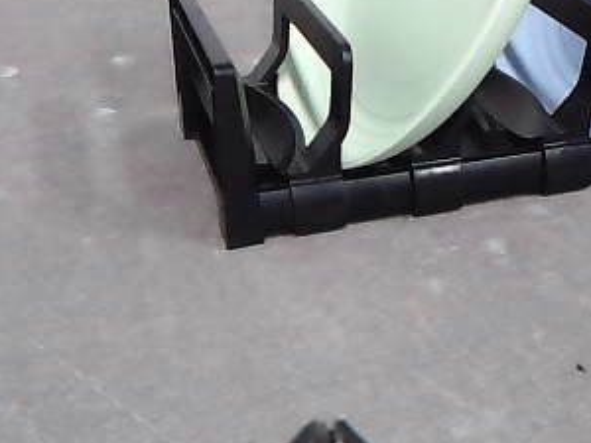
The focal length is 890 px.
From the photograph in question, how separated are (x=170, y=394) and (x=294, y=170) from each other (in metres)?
0.12

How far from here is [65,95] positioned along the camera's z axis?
1.637ft

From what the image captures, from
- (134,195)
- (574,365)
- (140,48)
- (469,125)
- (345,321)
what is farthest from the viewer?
(140,48)

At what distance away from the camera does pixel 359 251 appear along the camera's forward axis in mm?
368

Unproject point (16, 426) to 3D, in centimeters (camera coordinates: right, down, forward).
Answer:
(-8.9, 6.5, 28.5)

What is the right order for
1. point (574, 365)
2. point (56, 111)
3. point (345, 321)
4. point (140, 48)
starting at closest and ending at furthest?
point (574, 365), point (345, 321), point (56, 111), point (140, 48)

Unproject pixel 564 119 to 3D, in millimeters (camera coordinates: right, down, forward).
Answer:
(123, -47, 407)

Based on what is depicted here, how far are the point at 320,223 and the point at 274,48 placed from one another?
0.375 feet

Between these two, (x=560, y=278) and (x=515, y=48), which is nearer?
(x=560, y=278)

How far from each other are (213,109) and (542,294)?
0.473 feet

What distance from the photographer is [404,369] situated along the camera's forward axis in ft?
1.00

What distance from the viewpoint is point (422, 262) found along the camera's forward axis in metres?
0.36

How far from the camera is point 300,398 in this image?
0.965ft

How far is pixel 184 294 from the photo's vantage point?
344 mm

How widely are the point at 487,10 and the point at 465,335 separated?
116mm

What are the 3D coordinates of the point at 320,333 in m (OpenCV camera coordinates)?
(0.009, 0.041, 0.323)

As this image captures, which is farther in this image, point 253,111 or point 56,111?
point 56,111

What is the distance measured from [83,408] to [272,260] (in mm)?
103

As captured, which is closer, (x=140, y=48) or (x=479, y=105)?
(x=479, y=105)

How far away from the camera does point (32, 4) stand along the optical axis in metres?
0.62

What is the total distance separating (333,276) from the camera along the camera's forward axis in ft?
1.16

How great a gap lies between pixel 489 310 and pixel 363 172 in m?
0.09

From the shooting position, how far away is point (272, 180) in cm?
38.4
